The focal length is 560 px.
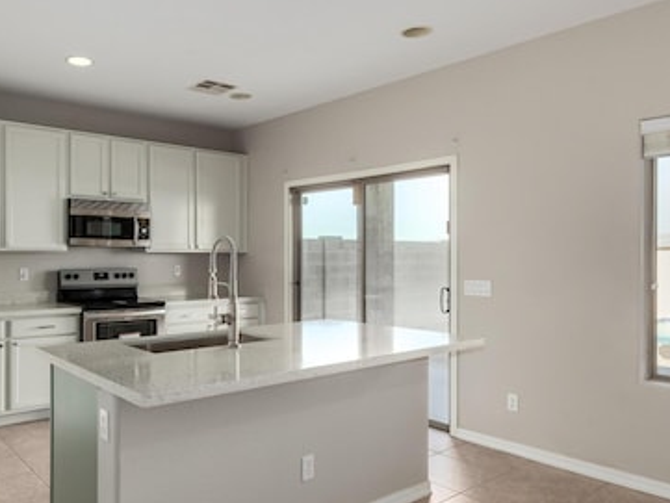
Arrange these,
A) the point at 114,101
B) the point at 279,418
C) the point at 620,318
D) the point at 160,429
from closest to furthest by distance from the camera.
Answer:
the point at 160,429 → the point at 279,418 → the point at 620,318 → the point at 114,101

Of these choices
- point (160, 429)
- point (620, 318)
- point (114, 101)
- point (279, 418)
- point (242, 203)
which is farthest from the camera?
point (242, 203)

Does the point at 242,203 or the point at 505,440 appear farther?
the point at 242,203

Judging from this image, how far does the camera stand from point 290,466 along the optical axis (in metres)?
2.55

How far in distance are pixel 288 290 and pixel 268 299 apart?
331 mm

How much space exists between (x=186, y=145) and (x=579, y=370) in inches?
167

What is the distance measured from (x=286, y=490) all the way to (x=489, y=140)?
2797mm

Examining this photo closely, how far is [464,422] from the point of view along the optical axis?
4317 mm

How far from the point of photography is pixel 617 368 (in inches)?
141

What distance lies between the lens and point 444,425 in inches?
177

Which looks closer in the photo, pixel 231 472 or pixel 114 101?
pixel 231 472

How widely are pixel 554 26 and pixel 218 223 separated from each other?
3523 mm

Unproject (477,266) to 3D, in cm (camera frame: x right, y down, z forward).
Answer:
(100, 11, 424)

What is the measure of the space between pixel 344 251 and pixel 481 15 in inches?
94.9

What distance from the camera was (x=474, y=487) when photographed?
3.42 m

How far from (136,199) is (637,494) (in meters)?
4.38

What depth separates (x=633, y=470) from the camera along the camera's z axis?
3.52 meters

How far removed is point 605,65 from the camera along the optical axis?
3642 mm

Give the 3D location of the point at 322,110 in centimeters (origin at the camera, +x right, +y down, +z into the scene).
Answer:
(-15, -133, 537)

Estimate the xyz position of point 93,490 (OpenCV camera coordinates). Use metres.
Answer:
(-0.96, 0.96, 2.12)

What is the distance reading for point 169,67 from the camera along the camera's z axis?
415 centimetres

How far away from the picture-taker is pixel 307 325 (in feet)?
11.2

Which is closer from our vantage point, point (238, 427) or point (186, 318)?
point (238, 427)
